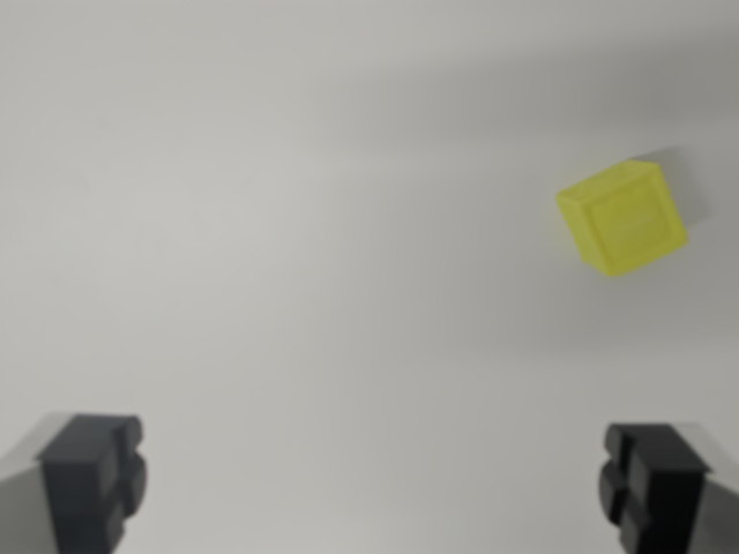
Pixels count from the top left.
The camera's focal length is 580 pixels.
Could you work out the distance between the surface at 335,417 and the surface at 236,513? 121 mm.
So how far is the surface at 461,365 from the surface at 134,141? 292 mm.
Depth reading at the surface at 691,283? 428 mm.
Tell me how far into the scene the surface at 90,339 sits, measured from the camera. 457 mm.
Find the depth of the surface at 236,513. 489 mm.
